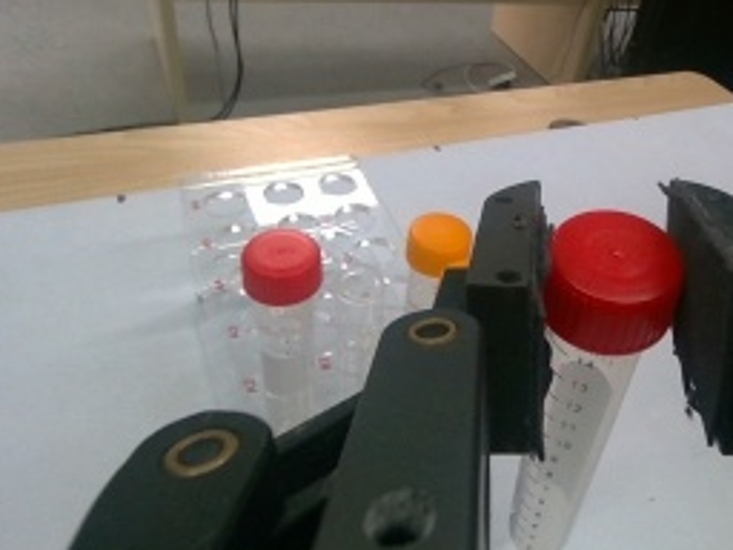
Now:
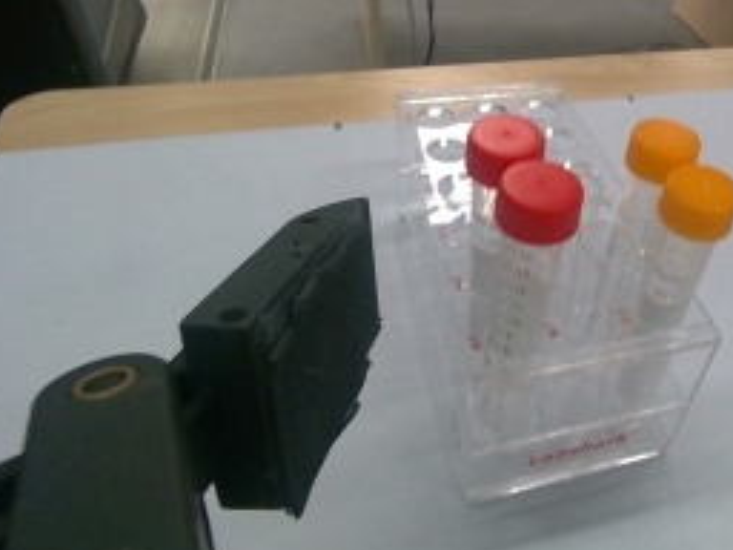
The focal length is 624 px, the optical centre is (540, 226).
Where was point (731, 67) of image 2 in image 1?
[534, 107]
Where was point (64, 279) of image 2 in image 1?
out of view
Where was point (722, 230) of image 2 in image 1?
hidden
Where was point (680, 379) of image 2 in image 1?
hidden
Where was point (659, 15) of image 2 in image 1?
[480, 35]
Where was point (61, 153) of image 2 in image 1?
out of view
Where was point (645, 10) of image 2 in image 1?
[465, 29]
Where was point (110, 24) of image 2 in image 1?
out of view
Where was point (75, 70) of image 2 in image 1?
out of view
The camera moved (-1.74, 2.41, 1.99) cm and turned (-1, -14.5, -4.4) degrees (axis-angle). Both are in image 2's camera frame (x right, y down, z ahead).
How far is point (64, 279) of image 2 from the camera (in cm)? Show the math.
In image 1: out of view, so can't triangulate
Estimated depth ~ 27.0 cm
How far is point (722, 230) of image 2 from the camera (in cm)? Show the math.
In image 1: hidden, so can't triangulate
Estimated depth ~ 16.4 cm
